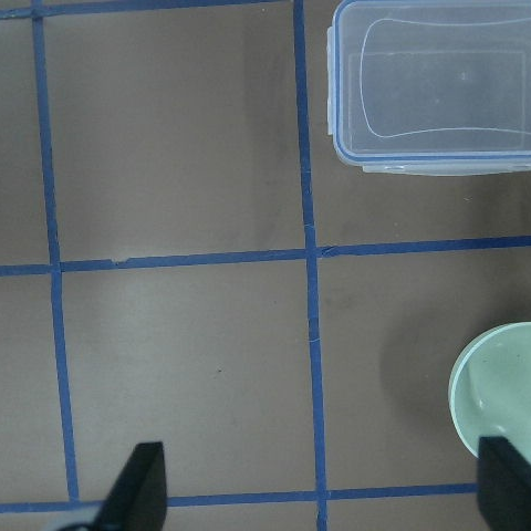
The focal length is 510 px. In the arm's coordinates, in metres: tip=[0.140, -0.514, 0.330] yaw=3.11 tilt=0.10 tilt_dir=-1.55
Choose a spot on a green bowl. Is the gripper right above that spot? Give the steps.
Green bowl: at (527, 382)
Where the gripper would land: (298, 325)
Gap right in the image ~ 0.216 m
Gap up in the image ~ -0.060 m
Image right, in the arm's axes = (cos(yaw), sin(yaw)) = (cos(3.11), sin(3.11)) = (-1.000, 0.032)
Image up, in the arm's axes = (-sin(yaw), cos(yaw)) = (-0.032, -1.000)
Move = gap right * image right + gap up * image up = 0.216 * (-1.000, 0.032) + (-0.060) * (-0.032, -1.000) = (-0.214, 0.067) m
New position = tip + move = (0.140, -0.514) + (-0.214, 0.067) = (-0.074, -0.447) m
Distance to move = sqrt((-0.214)**2 + 0.067**2) = 0.224 m
Lined up (within 0.02 m)? 0.224 >= 0.02, so no
